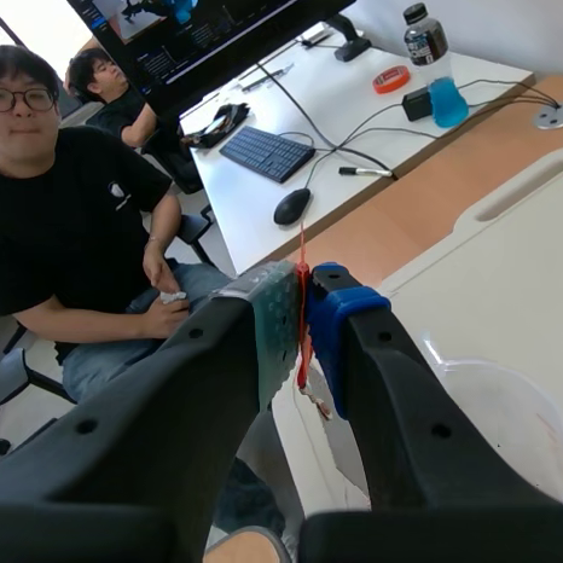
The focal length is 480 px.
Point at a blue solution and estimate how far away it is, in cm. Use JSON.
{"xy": [448, 104], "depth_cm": 89.4}
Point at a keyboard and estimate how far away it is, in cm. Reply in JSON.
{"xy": [274, 157], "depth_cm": 113.9}
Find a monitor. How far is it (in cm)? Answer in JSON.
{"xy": [180, 40], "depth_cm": 112.0}
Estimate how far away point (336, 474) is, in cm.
30.3
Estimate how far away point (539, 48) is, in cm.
89.6
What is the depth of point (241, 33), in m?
1.150
